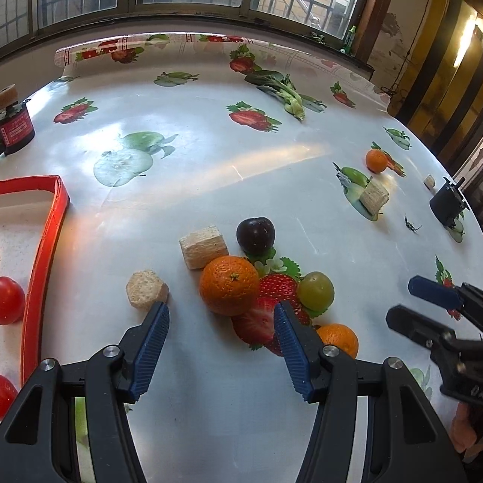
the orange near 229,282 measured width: 3 cm
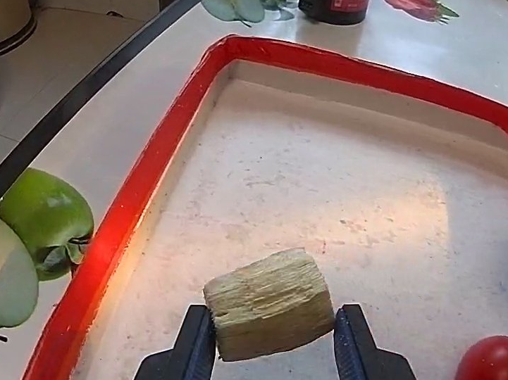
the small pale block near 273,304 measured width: 3 cm
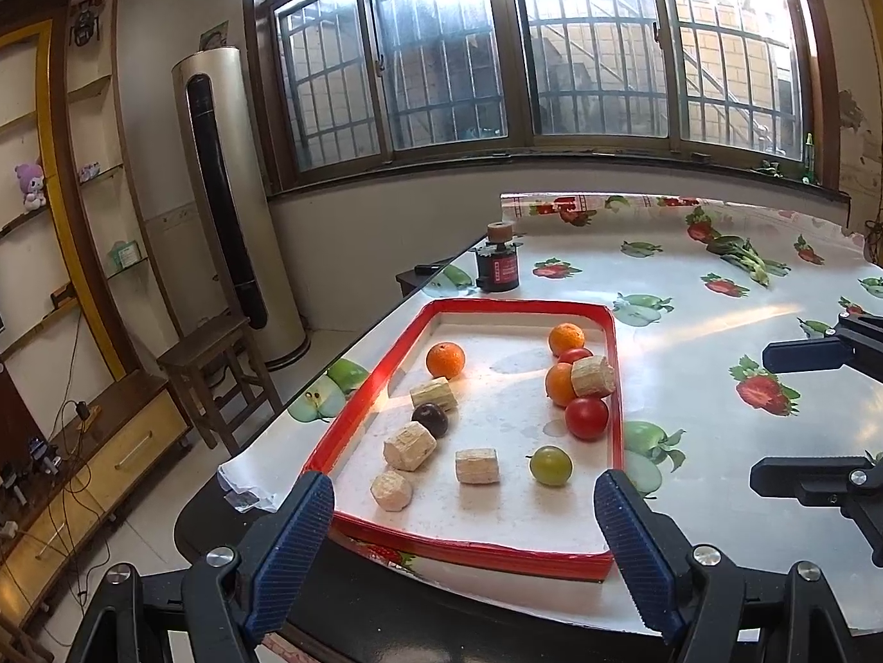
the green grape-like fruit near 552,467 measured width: 3 cm
